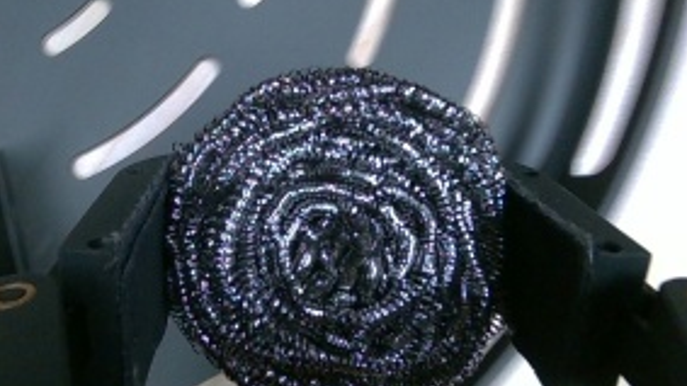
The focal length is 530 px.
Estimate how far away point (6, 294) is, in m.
0.068
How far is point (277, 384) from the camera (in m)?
0.083
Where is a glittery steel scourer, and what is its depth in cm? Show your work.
Pixel: (338, 183)
Endpoints: (168, 243), (500, 249)
Apparent size = √((500 − 168)² + (249 − 243)²) = 332 px
Real size ≈ 5.5 cm
Distance = focal length × real size / apparent size = 530 × 5.5 / 332 = 8.8 cm
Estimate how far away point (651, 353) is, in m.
0.066
